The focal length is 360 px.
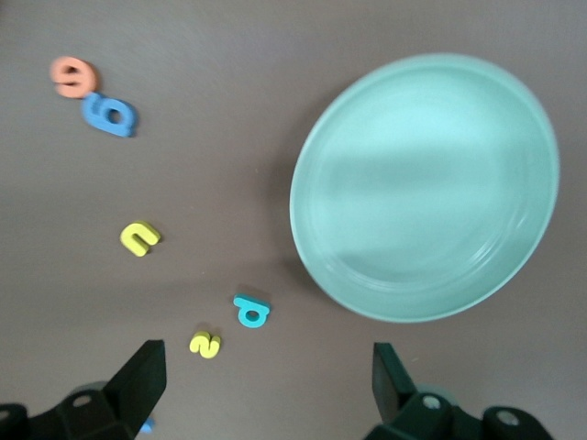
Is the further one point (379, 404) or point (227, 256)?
point (227, 256)

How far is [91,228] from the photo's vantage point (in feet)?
0.914

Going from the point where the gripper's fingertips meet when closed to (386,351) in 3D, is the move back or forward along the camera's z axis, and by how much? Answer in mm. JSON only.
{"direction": "back", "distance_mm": 28}

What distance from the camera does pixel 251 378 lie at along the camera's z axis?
32.9 centimetres

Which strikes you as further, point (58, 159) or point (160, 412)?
point (160, 412)

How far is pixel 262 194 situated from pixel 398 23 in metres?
0.156

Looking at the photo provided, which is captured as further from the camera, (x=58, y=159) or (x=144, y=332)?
(x=144, y=332)

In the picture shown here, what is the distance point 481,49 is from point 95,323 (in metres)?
0.377

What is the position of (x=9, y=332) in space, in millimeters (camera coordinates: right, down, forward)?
(-246, 95, 302)

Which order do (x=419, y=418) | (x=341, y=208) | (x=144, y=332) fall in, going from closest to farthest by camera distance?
(x=419, y=418) → (x=341, y=208) → (x=144, y=332)

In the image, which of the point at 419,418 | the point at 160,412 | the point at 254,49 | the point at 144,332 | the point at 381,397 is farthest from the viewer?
the point at 160,412

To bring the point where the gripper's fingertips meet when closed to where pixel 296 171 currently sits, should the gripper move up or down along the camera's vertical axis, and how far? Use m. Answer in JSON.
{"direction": "up", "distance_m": 0.094}

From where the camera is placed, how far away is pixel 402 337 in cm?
32.4

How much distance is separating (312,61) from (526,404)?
386mm

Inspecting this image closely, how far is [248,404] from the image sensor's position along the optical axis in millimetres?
339

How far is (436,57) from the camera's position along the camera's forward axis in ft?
0.833

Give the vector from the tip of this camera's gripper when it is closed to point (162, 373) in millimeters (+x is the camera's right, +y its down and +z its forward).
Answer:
(-46, 5, -14)

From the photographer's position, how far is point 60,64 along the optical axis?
236 mm

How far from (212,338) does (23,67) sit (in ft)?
0.815

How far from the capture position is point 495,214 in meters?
0.284

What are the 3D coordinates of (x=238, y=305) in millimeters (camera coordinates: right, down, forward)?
(-48, 71, 299)

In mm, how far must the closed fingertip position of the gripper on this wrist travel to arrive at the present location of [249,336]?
161

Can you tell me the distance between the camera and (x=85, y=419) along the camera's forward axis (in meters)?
0.098

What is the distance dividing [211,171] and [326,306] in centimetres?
15.0

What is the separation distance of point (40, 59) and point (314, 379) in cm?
33.6

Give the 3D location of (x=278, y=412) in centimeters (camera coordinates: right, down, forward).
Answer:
(-1.7, 18.7, 34.4)

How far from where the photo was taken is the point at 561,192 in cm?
28.9
